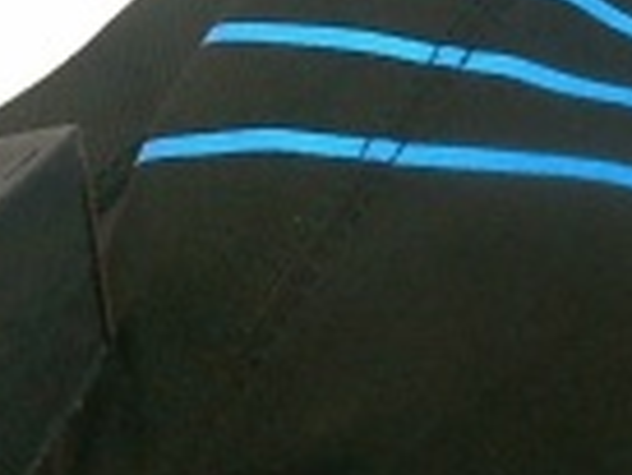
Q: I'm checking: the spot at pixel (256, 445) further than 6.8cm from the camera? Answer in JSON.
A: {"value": true}
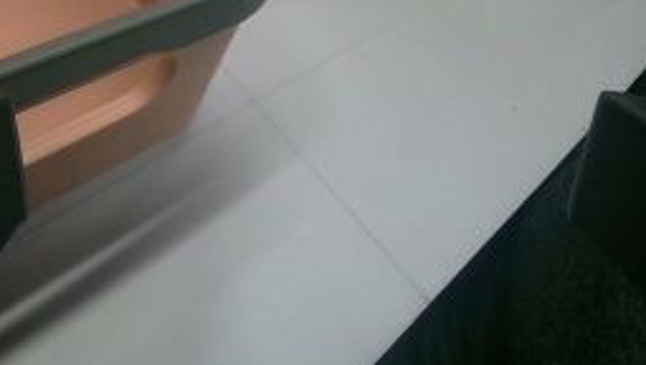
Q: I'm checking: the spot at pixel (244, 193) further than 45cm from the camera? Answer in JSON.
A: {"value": false}
